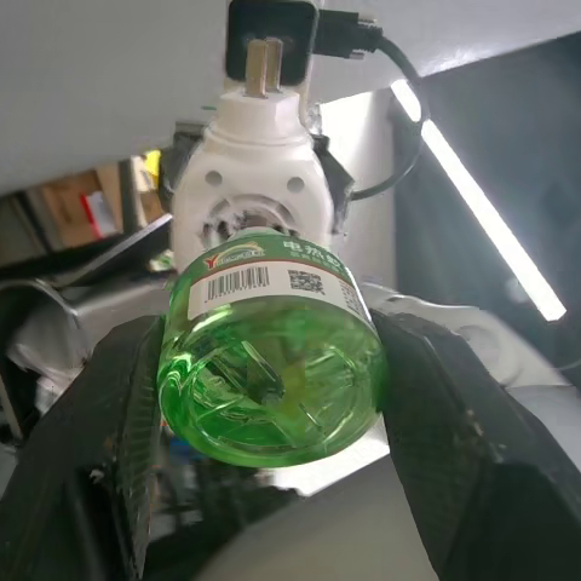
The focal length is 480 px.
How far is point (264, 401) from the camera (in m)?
0.09
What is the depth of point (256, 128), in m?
0.14
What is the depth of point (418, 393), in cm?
7.5
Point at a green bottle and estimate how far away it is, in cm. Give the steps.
Location: (271, 374)
Opposite edges: (165, 333), (385, 367)
Size in pixels = sqrt((385 - 165)^2 + (367 - 333)^2) = 223 px
Physical size ≈ 4.0 cm
Depth = focal length * physical size / size in pixels = 480 * 4.0 / 223 = 8.6 cm
